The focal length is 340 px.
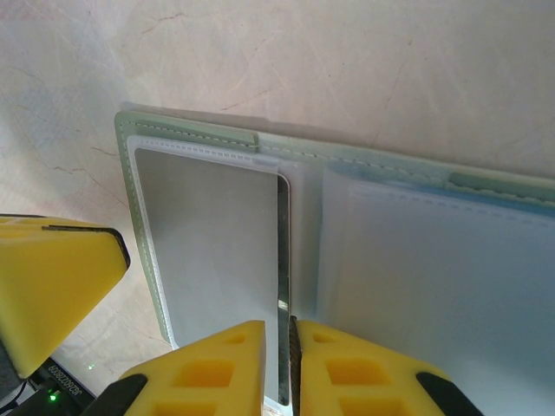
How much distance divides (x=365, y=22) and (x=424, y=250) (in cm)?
4.5

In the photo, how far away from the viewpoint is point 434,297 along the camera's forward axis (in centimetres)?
6.9

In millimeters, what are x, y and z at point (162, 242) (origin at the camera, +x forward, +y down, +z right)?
(118, 11, -38)

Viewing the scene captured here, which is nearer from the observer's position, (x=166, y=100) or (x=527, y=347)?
(x=527, y=347)

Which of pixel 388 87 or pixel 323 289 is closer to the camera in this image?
pixel 388 87

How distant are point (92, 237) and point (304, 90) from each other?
2.99 inches

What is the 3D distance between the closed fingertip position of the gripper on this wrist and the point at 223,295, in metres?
0.026

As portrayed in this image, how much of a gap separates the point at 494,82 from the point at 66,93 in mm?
137

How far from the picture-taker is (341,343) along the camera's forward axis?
2.91 inches

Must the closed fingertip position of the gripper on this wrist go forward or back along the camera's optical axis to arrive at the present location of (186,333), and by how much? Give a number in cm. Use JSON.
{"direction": "forward", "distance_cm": 4.2}

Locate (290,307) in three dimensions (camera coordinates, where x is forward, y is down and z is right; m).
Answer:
(0.095, 0.027, 0.005)

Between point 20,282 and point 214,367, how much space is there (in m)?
0.054

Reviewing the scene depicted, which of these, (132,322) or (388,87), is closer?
(388,87)

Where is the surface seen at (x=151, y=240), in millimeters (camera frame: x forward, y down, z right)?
(121, 11, -43)

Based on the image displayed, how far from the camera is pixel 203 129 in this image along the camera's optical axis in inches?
3.70

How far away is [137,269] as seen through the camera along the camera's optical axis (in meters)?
0.154

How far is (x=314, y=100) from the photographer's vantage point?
7.5 centimetres

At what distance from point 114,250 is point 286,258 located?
0.191ft

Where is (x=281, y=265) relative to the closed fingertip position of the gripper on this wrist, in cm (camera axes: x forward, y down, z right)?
(-0.2, -2.0, 0.1)

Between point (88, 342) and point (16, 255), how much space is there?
0.193m

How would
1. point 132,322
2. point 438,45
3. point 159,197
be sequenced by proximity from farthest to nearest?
1. point 132,322
2. point 159,197
3. point 438,45

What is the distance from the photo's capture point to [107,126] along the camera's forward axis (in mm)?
121

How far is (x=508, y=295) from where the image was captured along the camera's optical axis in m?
0.061

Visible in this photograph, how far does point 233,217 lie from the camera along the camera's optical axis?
0.094 meters

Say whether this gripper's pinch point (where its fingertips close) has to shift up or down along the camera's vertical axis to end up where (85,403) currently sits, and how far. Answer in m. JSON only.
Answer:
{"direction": "down", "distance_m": 0.139}

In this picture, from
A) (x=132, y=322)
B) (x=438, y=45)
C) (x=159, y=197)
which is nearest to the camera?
(x=438, y=45)

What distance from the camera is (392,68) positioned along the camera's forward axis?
0.208ft
